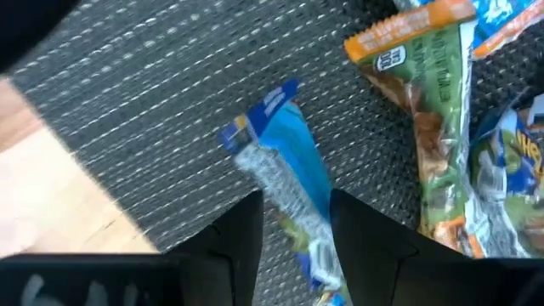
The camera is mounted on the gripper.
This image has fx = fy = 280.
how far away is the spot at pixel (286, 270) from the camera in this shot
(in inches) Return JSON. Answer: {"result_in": 6.4}
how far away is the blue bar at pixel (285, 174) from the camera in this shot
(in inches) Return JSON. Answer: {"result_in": 4.2}
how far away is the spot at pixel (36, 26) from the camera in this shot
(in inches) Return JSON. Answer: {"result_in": 4.1}
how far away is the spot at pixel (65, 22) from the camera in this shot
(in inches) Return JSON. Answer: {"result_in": 4.1}
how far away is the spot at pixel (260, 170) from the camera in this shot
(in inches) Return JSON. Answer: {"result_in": 4.2}
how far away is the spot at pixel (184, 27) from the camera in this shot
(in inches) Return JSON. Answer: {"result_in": 4.2}
